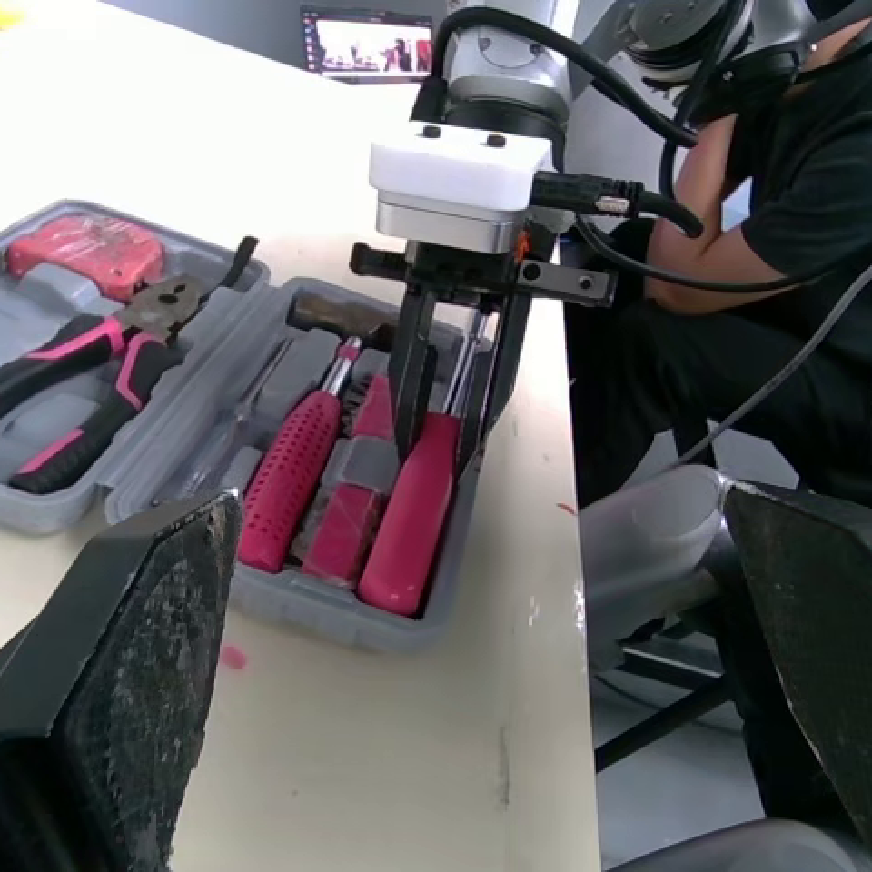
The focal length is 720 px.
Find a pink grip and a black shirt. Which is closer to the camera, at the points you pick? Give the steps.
Pink grip: at (393, 582), depth ~ 24.0 cm
Black shirt: at (858, 149), depth ~ 80.5 cm
Depths: 24.0 < 80.5
Closer: pink grip
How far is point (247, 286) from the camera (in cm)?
36.5
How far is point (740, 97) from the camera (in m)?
0.323
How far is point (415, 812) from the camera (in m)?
0.206
